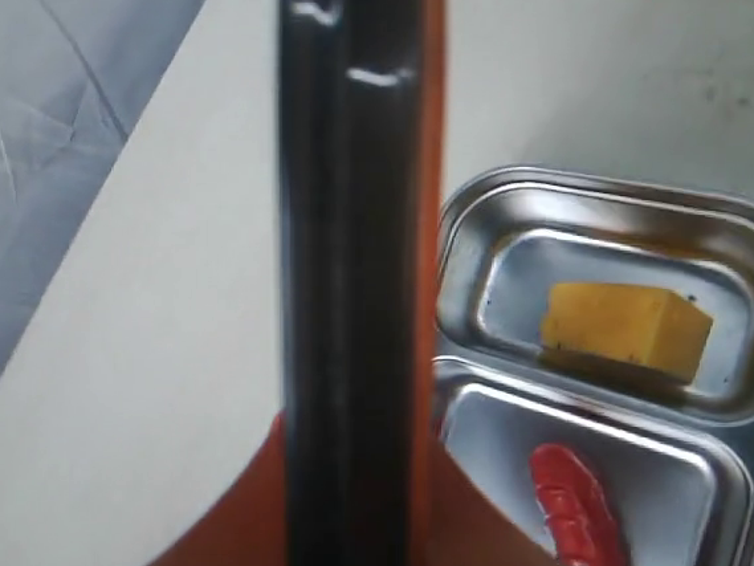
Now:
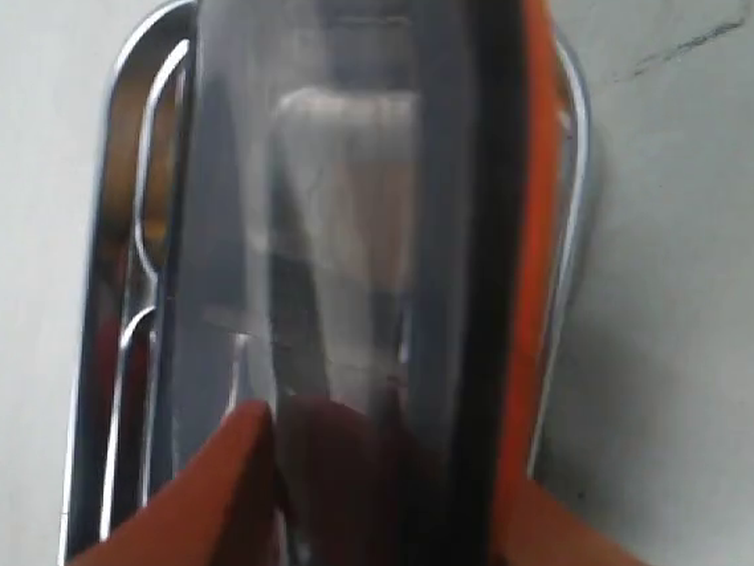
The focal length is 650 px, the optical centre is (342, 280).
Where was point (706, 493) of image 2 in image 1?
out of view
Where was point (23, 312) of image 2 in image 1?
[244, 383]
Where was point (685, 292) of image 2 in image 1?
out of view
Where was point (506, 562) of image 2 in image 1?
on the gripper
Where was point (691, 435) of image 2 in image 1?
out of view
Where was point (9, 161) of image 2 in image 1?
[254, 266]
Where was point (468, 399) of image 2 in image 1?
on the gripper
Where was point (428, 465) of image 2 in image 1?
on the gripper
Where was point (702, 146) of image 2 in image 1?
out of view
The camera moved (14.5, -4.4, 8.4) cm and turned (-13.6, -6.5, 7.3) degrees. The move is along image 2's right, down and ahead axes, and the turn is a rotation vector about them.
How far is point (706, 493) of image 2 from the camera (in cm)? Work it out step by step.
Match in image 1: out of view, so can't triangulate
Estimated depth ≈ 16.4 cm
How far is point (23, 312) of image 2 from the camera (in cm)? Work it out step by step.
Match in image 1: (244, 383)
Lens distortion: small
Corrected for the turn = (244, 383) rotated by (13.6, 6.5, -7.3) degrees = (323, 234)
Shift in x = 323 − 23 = 300 px
Pixels from centre = 323 − 342 = -19 px
Depth = (focal length × move right − pixels from centre × move ahead) ÷ shift = (650 × 14.5 − (-19) × 8.4) ÷ 300 = (9425 − (-159.6)) ÷ 300 = 9584.6 ÷ 300 = 31.9 cm
